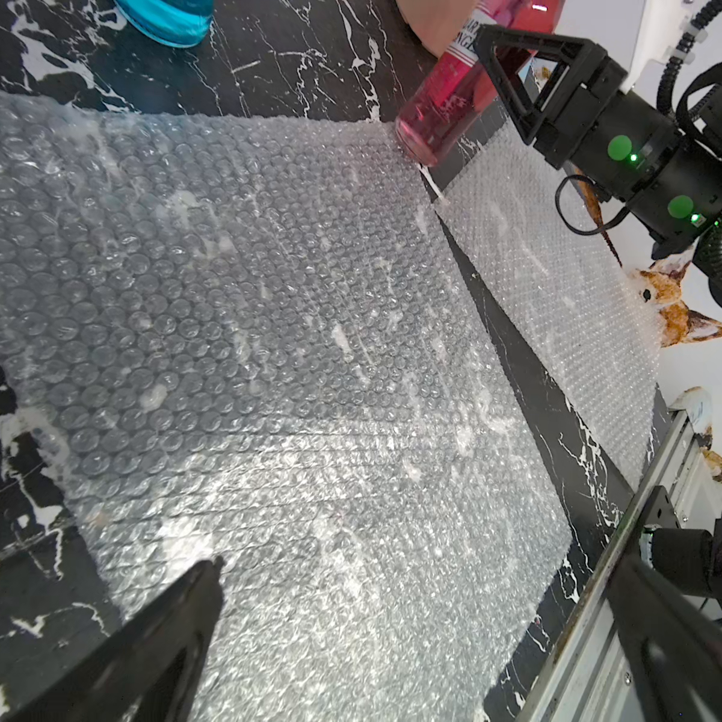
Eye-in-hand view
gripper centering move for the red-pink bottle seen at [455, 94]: right by 2.8 cm, up by 11.5 cm
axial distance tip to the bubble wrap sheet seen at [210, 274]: 16.1 cm
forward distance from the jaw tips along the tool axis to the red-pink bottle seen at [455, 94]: 31.6 cm
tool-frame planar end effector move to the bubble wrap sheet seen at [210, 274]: left by 11.8 cm, up by 2.1 cm
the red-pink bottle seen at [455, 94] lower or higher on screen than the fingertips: higher
